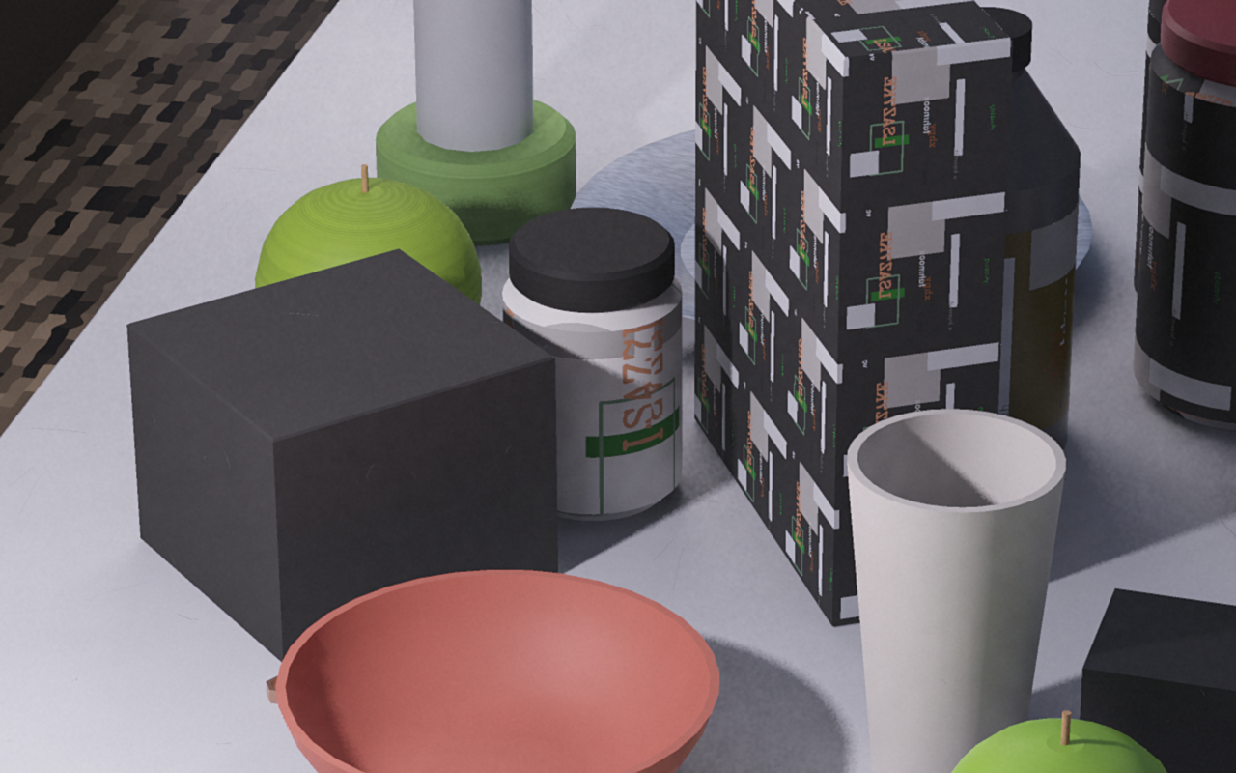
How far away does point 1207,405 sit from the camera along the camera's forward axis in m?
1.56

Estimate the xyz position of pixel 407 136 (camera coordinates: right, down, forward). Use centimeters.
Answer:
(-8.3, -9.9, 172.0)

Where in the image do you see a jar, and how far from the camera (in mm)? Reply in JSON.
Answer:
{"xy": [604, 353], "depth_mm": 1477}

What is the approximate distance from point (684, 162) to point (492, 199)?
9.2cm

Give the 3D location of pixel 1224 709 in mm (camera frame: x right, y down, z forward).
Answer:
(184, 98, 1316)

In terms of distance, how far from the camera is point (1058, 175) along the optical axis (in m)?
1.50

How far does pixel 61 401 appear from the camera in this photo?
1595 millimetres

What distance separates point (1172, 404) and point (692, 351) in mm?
183

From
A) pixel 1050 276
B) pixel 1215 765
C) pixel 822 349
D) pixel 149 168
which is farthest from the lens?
pixel 149 168

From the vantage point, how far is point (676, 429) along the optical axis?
151.2 cm

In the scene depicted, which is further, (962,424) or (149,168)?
(149,168)

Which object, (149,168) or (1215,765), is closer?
(1215,765)

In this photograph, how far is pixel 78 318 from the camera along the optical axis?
302.2cm

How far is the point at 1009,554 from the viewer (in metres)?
1.30

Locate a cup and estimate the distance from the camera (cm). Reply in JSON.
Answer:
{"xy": [950, 578], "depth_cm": 130.2}

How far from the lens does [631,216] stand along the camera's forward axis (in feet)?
4.95

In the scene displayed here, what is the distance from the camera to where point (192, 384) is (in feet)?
4.69

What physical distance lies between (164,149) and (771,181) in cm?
187.6

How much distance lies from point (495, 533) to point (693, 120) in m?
0.40
